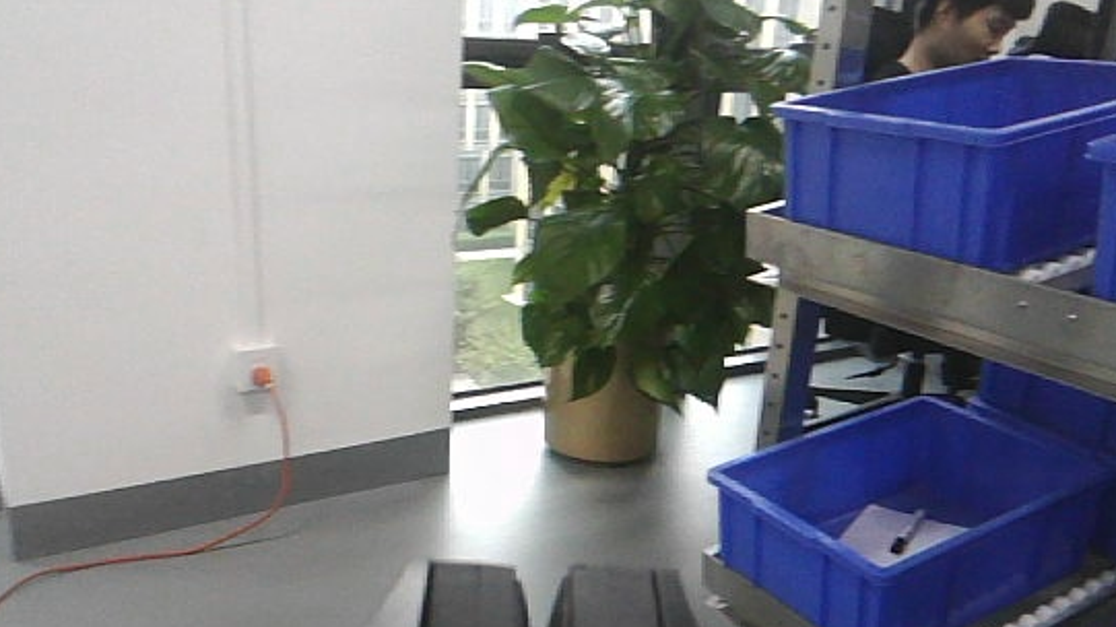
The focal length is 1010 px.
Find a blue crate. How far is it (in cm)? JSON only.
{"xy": [879, 465], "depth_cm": 177.9}
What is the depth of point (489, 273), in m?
2.431
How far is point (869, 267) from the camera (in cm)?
130.5
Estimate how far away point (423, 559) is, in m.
2.039
